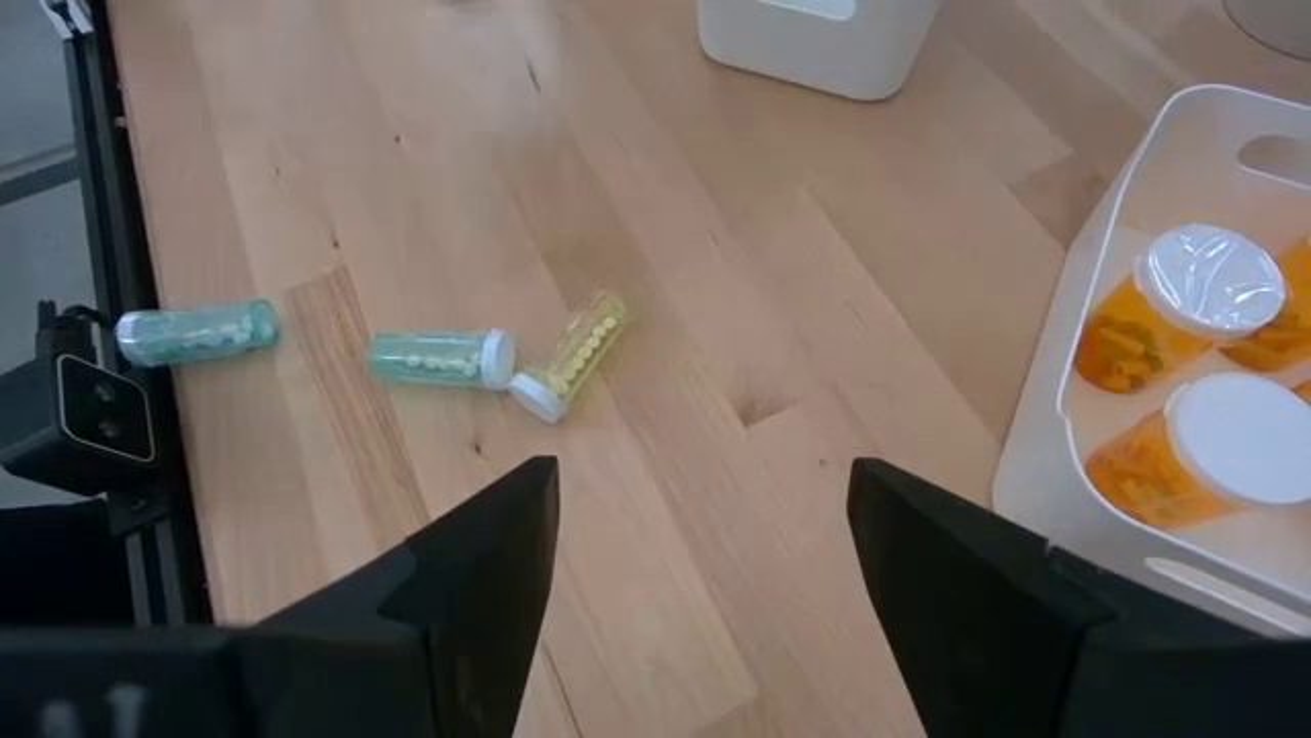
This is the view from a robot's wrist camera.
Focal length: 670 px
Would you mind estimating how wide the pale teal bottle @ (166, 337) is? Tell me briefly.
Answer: The pale teal bottle @ (166, 337): about 0.9 in.
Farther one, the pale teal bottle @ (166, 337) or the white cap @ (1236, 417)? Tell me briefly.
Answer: The pale teal bottle is more distant.
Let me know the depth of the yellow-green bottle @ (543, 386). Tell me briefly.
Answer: Somewhere near 11.3 in.
